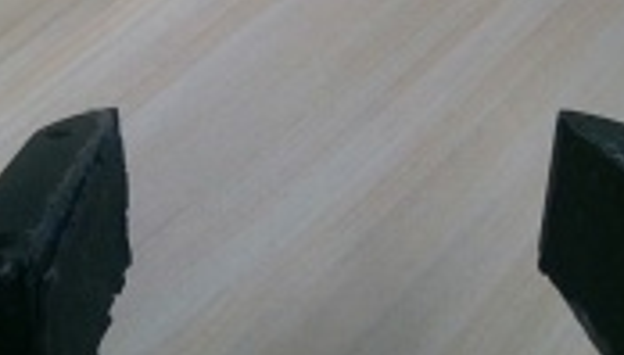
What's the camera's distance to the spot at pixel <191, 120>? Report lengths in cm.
Somewhere near 17.4 cm.
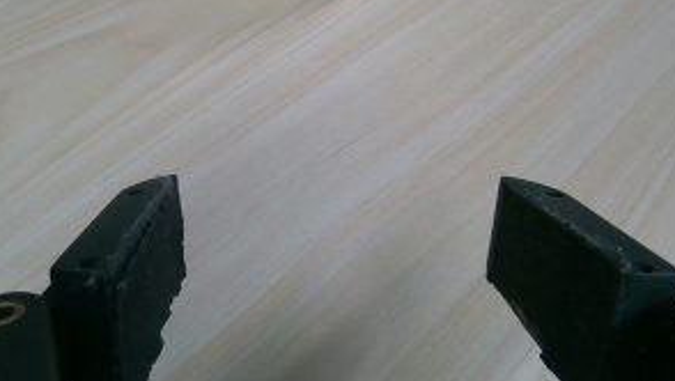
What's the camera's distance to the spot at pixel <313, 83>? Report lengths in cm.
Somewhere near 18.0 cm.
